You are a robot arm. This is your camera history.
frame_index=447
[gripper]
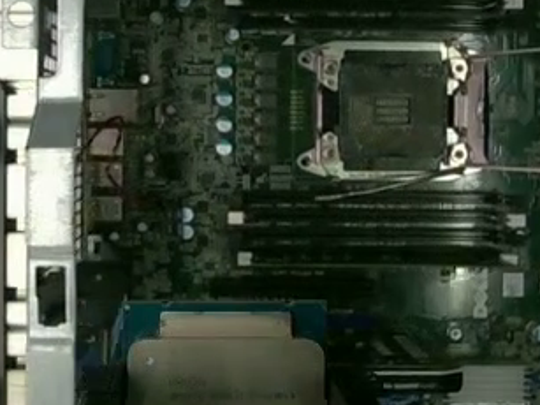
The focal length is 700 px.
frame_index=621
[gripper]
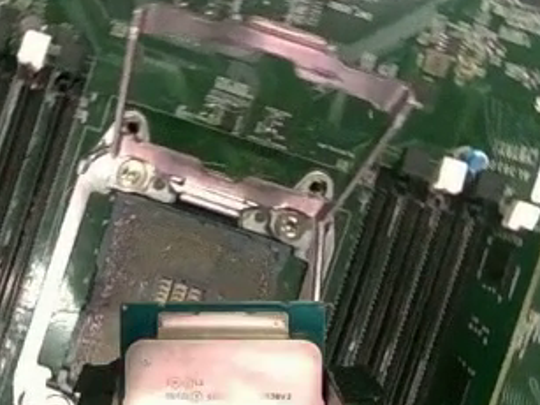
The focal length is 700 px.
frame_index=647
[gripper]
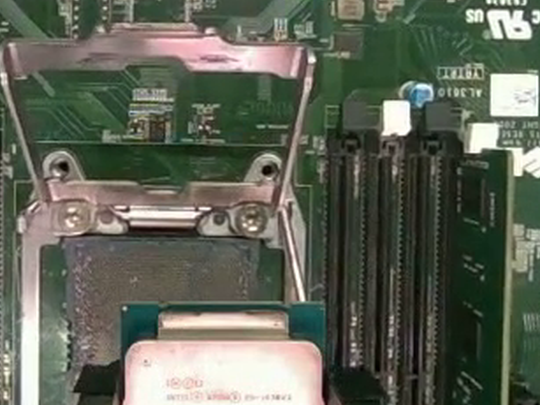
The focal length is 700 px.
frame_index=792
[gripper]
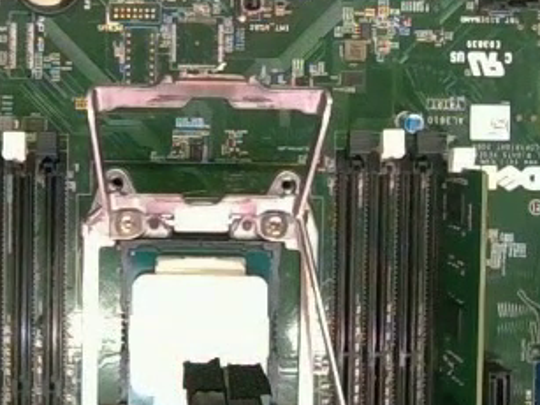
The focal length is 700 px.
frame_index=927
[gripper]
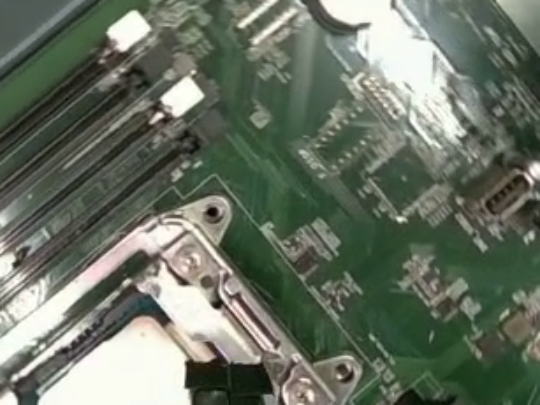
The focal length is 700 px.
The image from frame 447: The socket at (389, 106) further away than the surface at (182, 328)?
Yes.

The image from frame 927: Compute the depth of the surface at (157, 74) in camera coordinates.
Around 16.5 cm.

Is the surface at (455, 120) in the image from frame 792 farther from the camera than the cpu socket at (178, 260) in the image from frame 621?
Yes.

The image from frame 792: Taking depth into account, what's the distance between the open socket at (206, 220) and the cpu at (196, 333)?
Around 3.6 cm.

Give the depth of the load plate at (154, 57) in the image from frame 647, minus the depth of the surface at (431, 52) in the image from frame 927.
-6.6 cm.

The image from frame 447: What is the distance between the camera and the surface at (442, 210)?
Around 39.6 cm.

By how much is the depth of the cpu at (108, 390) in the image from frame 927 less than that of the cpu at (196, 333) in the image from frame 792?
4.4 cm.

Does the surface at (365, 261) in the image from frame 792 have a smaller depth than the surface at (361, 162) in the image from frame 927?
No.

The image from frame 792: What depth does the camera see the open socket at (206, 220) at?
Around 22.5 cm.

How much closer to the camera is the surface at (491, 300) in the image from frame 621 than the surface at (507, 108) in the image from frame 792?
4.5 cm.

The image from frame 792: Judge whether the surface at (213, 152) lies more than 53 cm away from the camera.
No.

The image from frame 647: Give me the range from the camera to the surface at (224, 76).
Around 18.6 cm.

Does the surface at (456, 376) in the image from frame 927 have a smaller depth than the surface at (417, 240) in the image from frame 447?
Yes.

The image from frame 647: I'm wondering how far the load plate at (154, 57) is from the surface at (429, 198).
Around 9.3 cm.

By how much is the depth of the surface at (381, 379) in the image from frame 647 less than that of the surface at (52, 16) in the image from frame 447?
3.6 cm.

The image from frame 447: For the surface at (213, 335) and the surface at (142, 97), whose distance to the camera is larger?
The surface at (142, 97).

